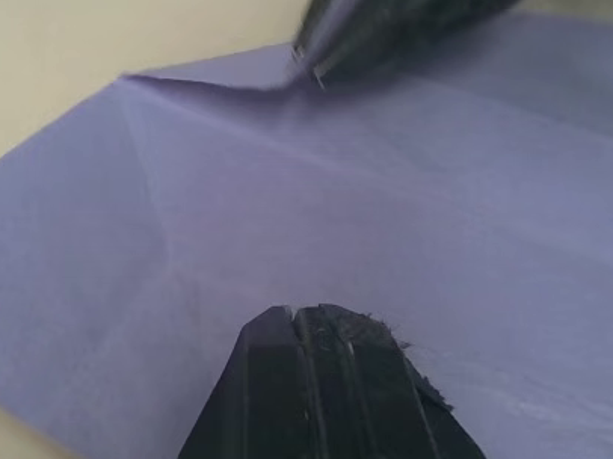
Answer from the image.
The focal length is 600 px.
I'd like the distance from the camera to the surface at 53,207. Approx. 3.9 in.
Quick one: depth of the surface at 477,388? Approx. 3.8 in.
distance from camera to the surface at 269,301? Approx. 4.0 in.
